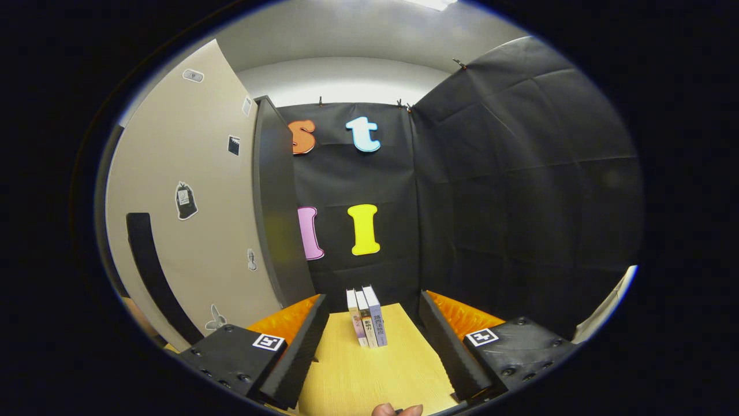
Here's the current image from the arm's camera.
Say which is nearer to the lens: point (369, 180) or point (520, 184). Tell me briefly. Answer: Between point (369, 180) and point (520, 184), the one closer to the camera is point (520, 184).
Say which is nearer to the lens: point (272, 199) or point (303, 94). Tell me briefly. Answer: Between point (272, 199) and point (303, 94), the one closer to the camera is point (272, 199).
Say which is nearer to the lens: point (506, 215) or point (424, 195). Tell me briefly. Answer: Between point (506, 215) and point (424, 195), the one closer to the camera is point (506, 215).
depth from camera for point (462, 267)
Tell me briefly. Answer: Relative to the camera, point (462, 267) sits at a depth of 27.0 cm.
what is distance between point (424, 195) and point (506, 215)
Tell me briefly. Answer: The real-world distance between point (424, 195) and point (506, 215) is approximately 19.2 cm.
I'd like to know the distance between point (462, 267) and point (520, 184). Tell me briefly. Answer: The segment joining point (462, 267) and point (520, 184) has a length of 18.0 cm.
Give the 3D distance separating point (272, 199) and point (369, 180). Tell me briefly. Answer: The direct distance between point (272, 199) and point (369, 180) works out to 23.7 cm.
